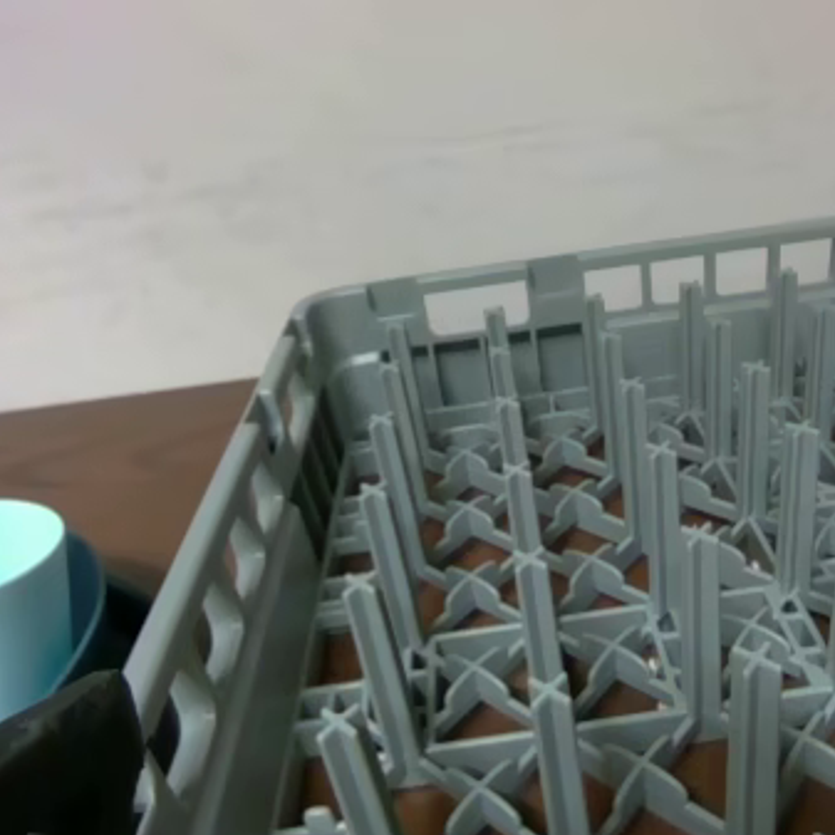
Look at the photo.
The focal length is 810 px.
Query: Starting from the middle of the photo, should the arm slide left or right to avoid the large grey plastic dishwasher rack near (x=794, y=484)?
Result: Left
Query: Which side edge of the frame is the large grey plastic dishwasher rack near (x=794, y=484) farthest from: right or left?
Result: Left
